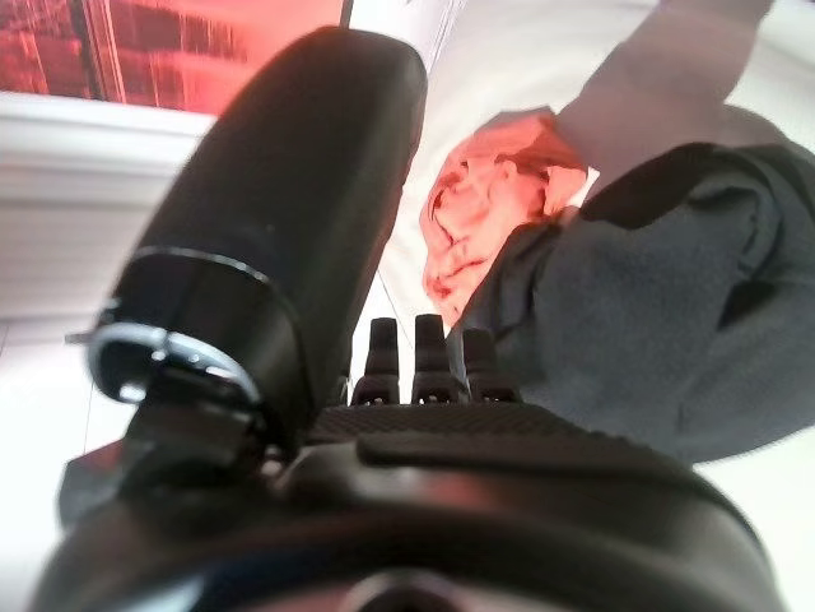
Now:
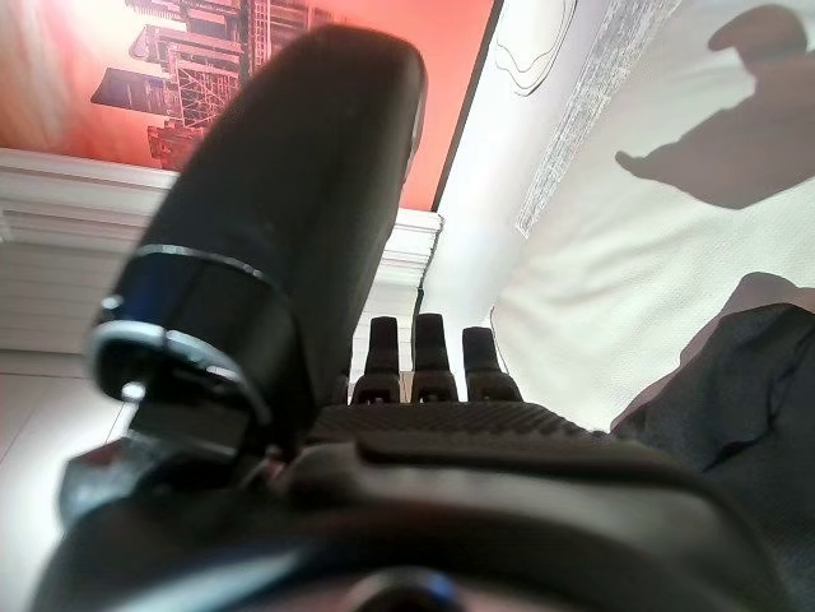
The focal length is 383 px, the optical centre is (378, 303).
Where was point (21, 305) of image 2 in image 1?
out of view
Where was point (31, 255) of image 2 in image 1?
out of view
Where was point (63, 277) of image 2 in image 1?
out of view
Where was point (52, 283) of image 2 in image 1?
out of view
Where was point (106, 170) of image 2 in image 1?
out of view
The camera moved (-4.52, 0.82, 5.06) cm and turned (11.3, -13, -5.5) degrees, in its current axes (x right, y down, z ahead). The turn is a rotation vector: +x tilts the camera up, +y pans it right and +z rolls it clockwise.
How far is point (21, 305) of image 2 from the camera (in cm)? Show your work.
In image 1: out of view, so can't triangulate
Depth ≈ 148.4 cm
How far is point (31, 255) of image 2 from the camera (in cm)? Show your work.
In image 1: out of view, so can't triangulate
Depth ≈ 150.4 cm
